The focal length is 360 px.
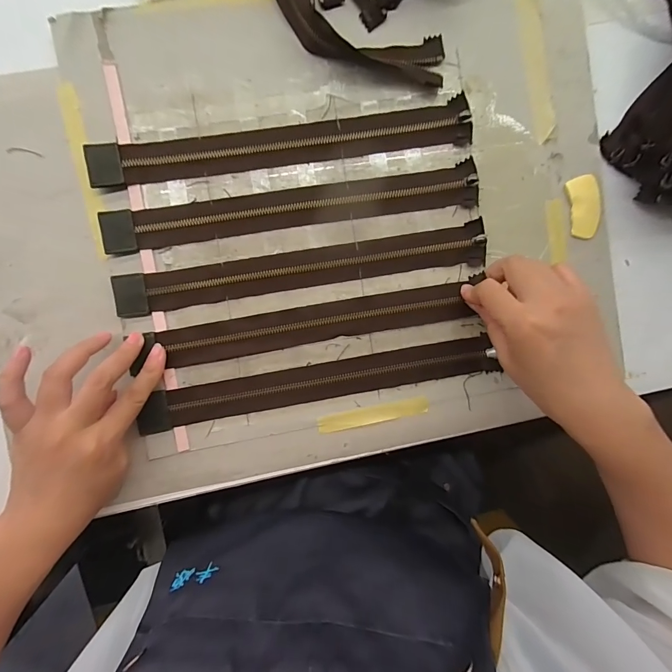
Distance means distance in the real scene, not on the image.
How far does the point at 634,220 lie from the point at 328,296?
0.936 feet

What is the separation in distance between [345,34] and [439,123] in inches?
4.19

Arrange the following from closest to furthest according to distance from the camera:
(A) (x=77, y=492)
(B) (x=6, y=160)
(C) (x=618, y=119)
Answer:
(A) (x=77, y=492) < (B) (x=6, y=160) < (C) (x=618, y=119)

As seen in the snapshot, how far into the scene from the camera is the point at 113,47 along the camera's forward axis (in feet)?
0.945

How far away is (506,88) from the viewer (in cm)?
31.5

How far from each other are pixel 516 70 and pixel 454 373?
10.58 inches

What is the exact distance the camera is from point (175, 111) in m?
0.299

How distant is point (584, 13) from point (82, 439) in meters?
0.530

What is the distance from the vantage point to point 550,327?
0.245m

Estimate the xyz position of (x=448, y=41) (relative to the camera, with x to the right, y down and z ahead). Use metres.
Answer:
(0.095, -0.249, 0.307)

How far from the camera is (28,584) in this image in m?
0.266

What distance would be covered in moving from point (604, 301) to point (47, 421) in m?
0.466

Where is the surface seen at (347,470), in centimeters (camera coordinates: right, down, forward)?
(1.3, 15.2, 40.9)

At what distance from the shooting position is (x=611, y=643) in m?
0.220

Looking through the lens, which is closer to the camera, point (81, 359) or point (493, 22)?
point (81, 359)

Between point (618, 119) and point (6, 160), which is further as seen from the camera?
point (618, 119)

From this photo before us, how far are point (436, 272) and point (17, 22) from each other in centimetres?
38.7

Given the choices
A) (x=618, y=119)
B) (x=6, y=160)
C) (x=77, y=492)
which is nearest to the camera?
(x=77, y=492)

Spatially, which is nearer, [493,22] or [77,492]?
[77,492]

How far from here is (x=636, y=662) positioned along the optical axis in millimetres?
209

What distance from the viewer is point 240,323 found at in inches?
12.42

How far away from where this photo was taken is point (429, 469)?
0.438m

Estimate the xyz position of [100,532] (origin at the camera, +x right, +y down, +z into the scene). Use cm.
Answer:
(-56.0, 46.7, 85.9)
